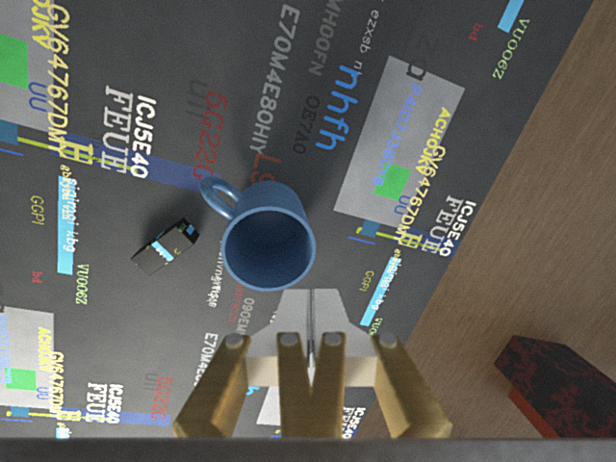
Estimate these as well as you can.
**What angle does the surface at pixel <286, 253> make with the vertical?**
0 degrees

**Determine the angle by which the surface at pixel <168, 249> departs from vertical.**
90 degrees

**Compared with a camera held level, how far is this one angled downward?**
67 degrees

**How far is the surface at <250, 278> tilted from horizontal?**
90 degrees

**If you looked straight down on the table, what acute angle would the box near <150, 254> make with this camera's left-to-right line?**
34 degrees

